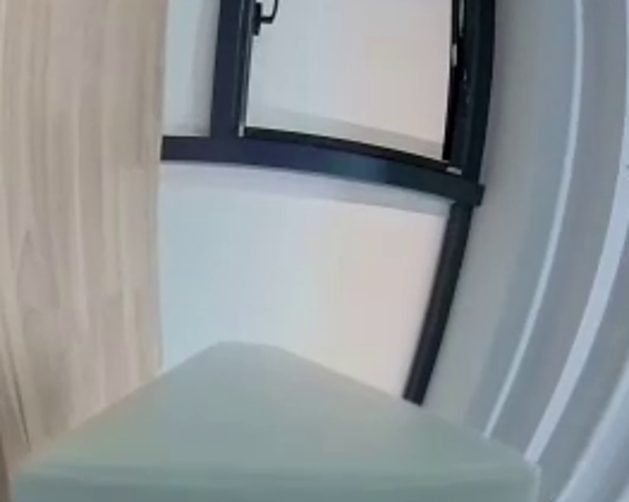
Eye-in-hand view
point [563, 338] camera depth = 107 cm.
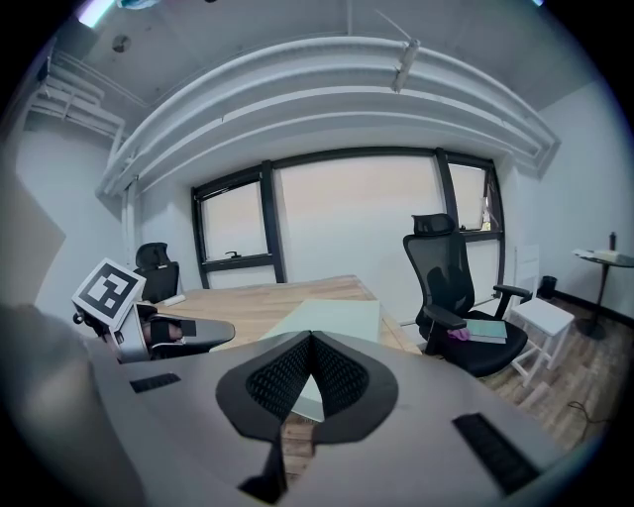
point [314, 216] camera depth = 121 cm.
